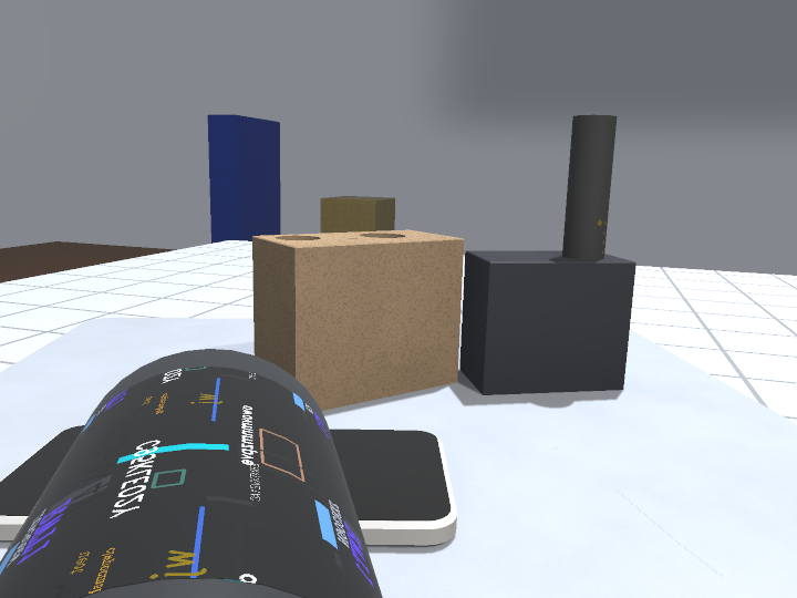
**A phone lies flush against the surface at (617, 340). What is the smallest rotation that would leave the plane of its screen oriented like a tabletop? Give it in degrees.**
90

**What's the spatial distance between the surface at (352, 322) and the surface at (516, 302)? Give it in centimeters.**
8.0

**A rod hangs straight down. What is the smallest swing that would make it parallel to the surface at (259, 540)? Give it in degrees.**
71

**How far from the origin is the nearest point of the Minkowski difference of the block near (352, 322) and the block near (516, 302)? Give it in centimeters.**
0.7

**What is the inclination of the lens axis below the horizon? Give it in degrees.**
11

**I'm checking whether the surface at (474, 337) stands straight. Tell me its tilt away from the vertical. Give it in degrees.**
0

